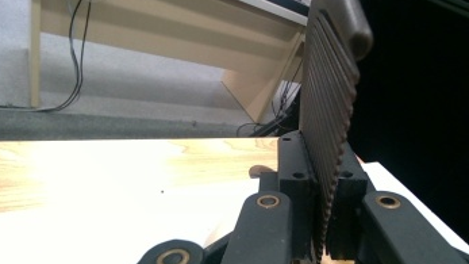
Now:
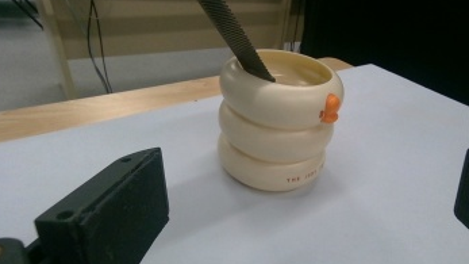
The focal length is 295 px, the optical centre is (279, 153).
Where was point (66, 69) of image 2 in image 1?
[37, 40]
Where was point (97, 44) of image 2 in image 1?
[82, 26]
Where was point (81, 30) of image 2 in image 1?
[68, 6]
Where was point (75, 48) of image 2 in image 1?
[54, 21]
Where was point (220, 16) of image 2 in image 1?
moved
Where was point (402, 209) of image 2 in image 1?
out of view
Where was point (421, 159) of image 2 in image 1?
out of view
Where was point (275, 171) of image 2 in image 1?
out of view
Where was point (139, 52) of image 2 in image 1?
[128, 47]
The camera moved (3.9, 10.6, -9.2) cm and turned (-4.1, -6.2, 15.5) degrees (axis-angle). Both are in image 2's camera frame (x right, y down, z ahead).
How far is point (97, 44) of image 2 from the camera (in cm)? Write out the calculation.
Same point in image 1: (82, 26)
Lens distortion: small
Corrected for the turn = (82, 26) rotated by (4.1, 6.2, -15.5) degrees = (93, 62)
Shift in y = 62 - 44 = 18 px
Pixels from centre = 62 - 153 = -91 px
Depth = (focal length * move down - pixels from centre * move ahead) / shift = (295 * 10.6 - (-91) * (-9.2)) / 18 = (3127 - 837.2) / 18 = 2289.8 / 18 = 127.2 cm
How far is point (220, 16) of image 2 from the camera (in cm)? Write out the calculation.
Same point in image 1: it moved, so can't triangulate
Depth ≈ 18.8 cm
